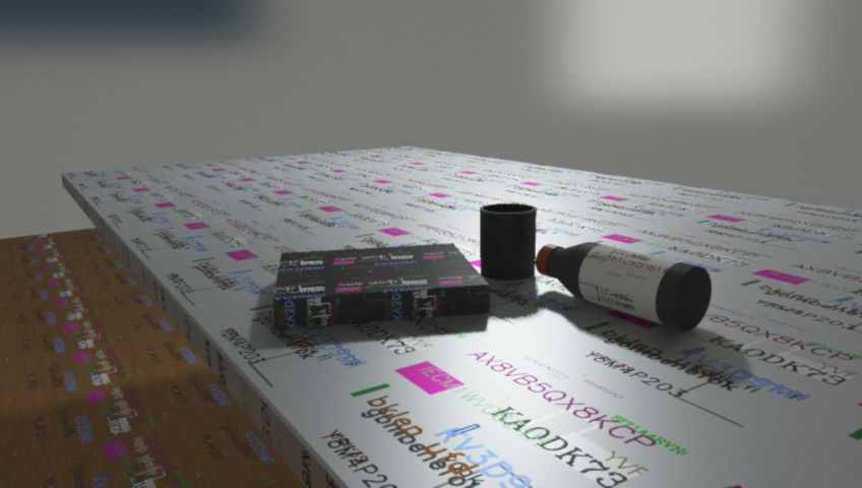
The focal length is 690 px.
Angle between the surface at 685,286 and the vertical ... 0°
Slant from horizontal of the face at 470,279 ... 0°
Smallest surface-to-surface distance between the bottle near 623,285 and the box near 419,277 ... 5.8 cm
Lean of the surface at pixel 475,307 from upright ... 0°
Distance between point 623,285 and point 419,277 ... 16.9 cm
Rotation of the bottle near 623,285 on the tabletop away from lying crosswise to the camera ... 53°
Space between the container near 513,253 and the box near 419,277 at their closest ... 2.0 cm
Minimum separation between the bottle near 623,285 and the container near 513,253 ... 2.8 cm
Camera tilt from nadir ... 76°
